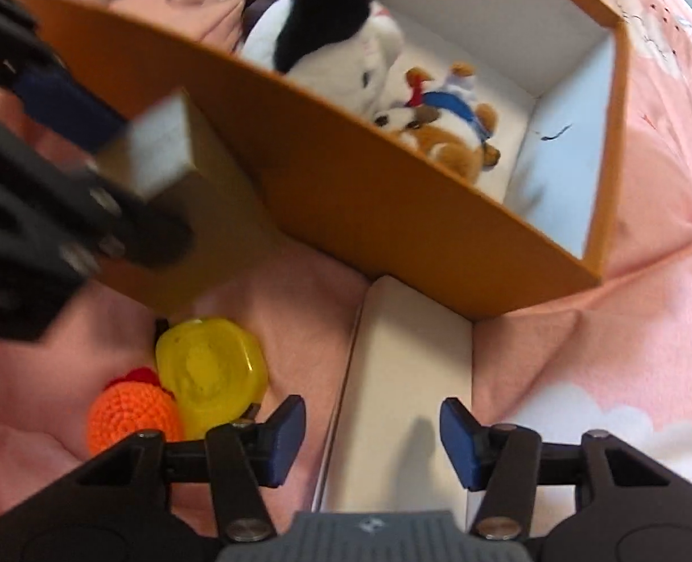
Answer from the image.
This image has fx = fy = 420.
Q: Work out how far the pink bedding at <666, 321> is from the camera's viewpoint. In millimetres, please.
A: Maybe 165 mm.
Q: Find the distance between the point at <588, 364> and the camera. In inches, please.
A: Depth: 6.5 in.
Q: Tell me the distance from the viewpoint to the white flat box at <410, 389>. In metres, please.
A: Roughly 0.176 m.
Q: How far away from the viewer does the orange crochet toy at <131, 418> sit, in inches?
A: About 5.3 in from the camera.
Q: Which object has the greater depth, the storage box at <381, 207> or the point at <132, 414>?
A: It's the storage box at <381, 207>.
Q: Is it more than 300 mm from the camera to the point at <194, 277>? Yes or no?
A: no
